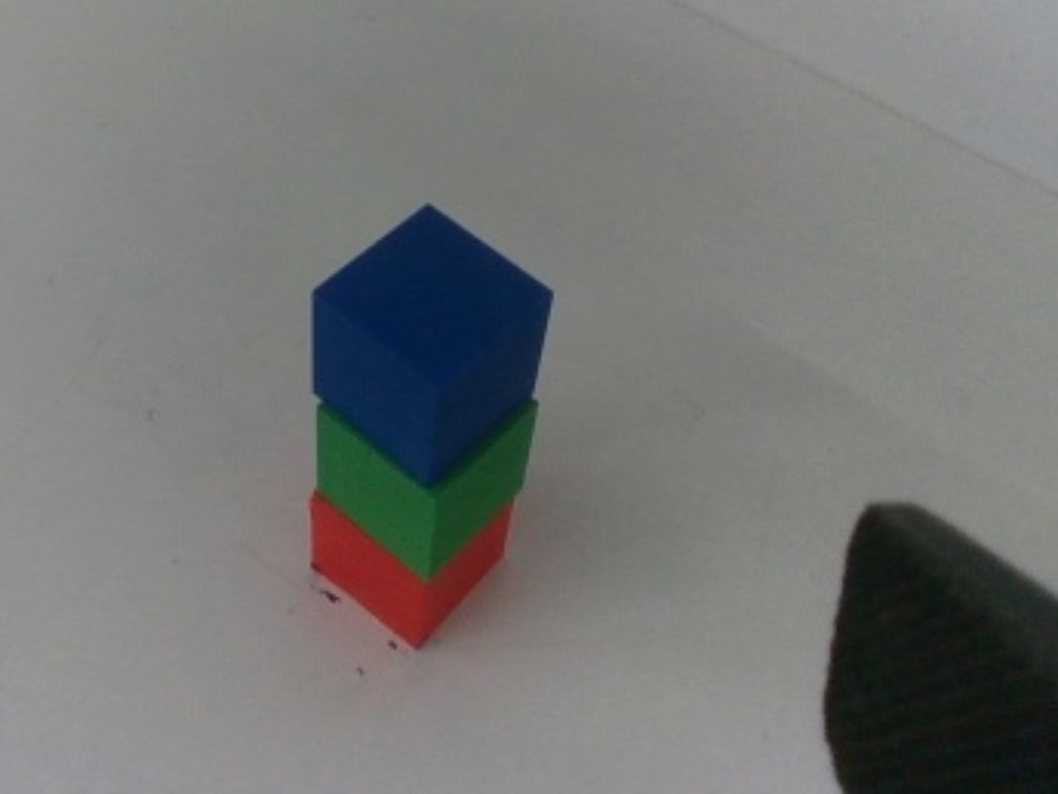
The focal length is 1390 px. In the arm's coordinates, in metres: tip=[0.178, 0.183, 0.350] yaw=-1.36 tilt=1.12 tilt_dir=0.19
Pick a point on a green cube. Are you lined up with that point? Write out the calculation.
Green cube: at (419, 518)
Where the gripper would land if lowered vertically: below the image
Gap right in the image ≈ 0.027 m
Gap up in the image ≈ 0.170 m
Image right, in the arm's axes = (cos(yaw), sin(yaw)) = (cos(-1.36), sin(-1.36)) = (0.209, -0.978)
Image up, in the arm's axes = (-sin(yaw), cos(yaw)) = (0.978, 0.209)
Move = gap right * image right + gap up * image up = 0.027 * (0.209, -0.978) + 0.170 * (0.978, 0.209) = (0.172, 0.009) m
Goal = tip + move = (0.178, 0.183) + (0.172, 0.009) = (0.350, 0.192) m
Distance to move = sqrt(0.172^2 + 0.009^2) = 0.172 m
Lined up (within 0.02 m)? 0.172 >= 0.02, so no
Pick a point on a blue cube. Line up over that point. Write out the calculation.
Blue cube: at (435, 312)
Where the gripper would land if lowered vertically: below the image
Gap right in the image ≈ 0.026 m
Gap up in the image ≈ 0.190 m
Image right, in the arm's axes = (cos(yaw), sin(yaw)) = (cos(-1.36), sin(-1.36)) = (0.209, -0.978)
Image up, in the arm's axes = (-sin(yaw), cos(yaw)) = (0.978, 0.209)
Move = gap right * image right + gap up * image up = 0.026 * (0.209, -0.978) + 0.190 * (0.978, 0.209) = (0.191, 0.014) m
Goal = tip + move = (0.178, 0.183) + (0.191, 0.014) = (0.369, 0.197) m
Distance to move = sqrt(0.191^2 + 0.014^2) = 0.192 m
Lined up already (within 0.02 m)? 0.192 >= 0.02, so no
